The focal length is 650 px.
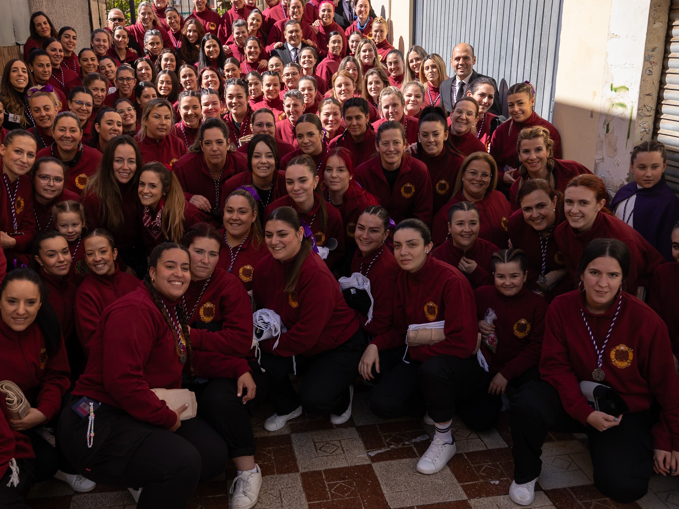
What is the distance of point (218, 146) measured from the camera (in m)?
5.32

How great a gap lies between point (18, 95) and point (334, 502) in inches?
197

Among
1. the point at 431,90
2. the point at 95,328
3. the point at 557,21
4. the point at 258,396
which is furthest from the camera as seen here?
the point at 431,90

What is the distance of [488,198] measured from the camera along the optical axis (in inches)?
201

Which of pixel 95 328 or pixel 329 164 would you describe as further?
pixel 329 164

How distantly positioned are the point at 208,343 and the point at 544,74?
475 centimetres

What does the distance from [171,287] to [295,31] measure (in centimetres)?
672

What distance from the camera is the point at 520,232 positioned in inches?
191

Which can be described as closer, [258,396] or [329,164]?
[258,396]

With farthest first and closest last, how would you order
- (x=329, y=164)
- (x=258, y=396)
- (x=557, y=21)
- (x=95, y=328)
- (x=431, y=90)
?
(x=431, y=90)
(x=557, y=21)
(x=329, y=164)
(x=258, y=396)
(x=95, y=328)

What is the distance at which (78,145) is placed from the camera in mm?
5096

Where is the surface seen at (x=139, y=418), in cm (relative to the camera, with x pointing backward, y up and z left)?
(-322, -84, 103)

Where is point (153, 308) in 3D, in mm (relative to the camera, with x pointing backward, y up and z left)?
(-3374, -290, 995)

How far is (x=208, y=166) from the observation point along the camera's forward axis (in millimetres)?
5504

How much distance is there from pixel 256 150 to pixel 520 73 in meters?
3.68

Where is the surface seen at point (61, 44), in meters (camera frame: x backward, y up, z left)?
(-7.66, 2.53, 3.35)

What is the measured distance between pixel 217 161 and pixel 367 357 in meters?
2.21

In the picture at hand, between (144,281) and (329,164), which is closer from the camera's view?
(144,281)

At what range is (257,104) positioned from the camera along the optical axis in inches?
292

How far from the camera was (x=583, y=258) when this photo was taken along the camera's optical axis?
146 inches

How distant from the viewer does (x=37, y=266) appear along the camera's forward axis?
4279 mm

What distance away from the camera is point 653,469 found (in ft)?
11.9

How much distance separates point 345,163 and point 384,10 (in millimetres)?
7329
